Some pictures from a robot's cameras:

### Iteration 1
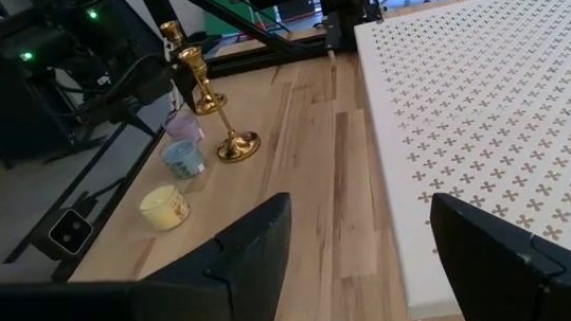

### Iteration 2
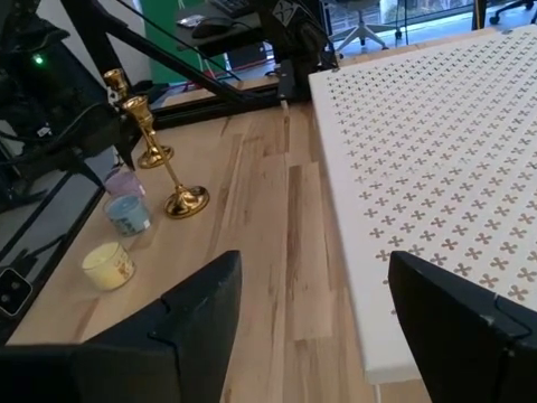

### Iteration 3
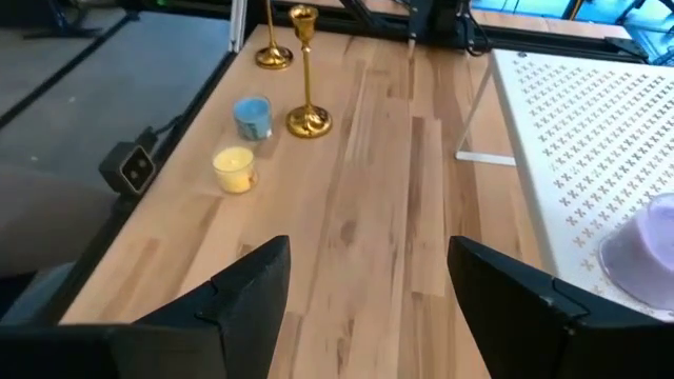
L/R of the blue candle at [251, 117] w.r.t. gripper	left
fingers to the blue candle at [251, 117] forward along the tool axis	36.4 cm
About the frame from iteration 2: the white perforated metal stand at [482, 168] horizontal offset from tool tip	right: 10.4 cm
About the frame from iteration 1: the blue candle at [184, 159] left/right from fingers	left: 22.3 cm
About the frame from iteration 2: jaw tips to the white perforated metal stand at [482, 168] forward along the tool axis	11.1 cm
